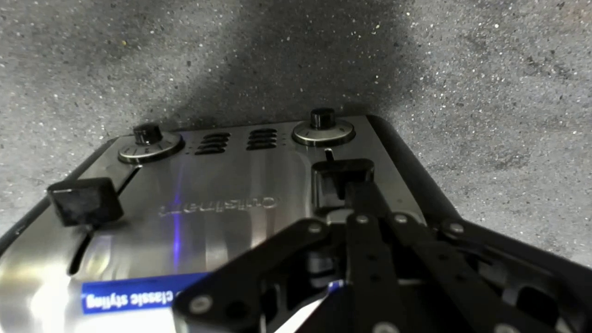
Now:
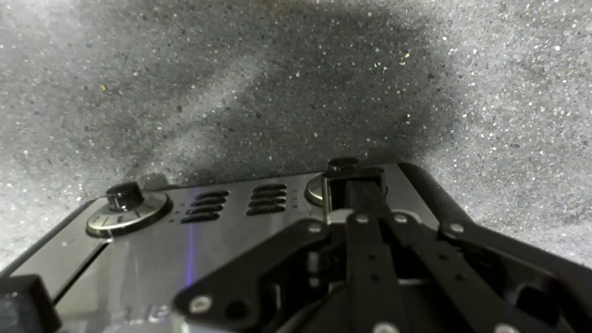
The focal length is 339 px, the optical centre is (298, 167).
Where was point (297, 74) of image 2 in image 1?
[287, 38]
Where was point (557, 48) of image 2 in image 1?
[496, 26]
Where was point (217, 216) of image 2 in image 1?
[223, 150]
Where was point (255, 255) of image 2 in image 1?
on the gripper
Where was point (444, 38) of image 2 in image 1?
[407, 13]
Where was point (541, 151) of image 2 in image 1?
[480, 110]
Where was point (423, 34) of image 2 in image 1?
[391, 9]
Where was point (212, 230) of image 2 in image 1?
[219, 160]
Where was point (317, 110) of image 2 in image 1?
[303, 69]
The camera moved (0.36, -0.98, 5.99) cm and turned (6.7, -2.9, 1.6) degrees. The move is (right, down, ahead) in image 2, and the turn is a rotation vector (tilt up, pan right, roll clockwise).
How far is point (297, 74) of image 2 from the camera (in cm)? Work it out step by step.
Same point in image 1: (287, 38)
Lens distortion: small
With the camera's turn undone = (287, 38) rotated by (-6.7, 2.9, -1.6) degrees = (301, 82)
Disparity in y = 82 − 74 = 8 px, too small to triangulate
Depth ≈ 22.7 cm
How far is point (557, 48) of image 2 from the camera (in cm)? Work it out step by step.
Same point in image 1: (496, 26)
Lens distortion: small
With the camera's turn undone = (496, 26) rotated by (-6.7, 2.9, -1.6) degrees = (507, 61)
Disparity in x = 507 − 557 = -50 px
Pixels from centre = 507 − 298 = 209 px
Depth = (focal length × move right − pixels from centre × move ahead) / disparity = (339 × 0.36 − 209 × 5.99) / (-50) = (122.04 − 1251.91) / (-50) = -1129.87 / (-50) = 22.6 cm
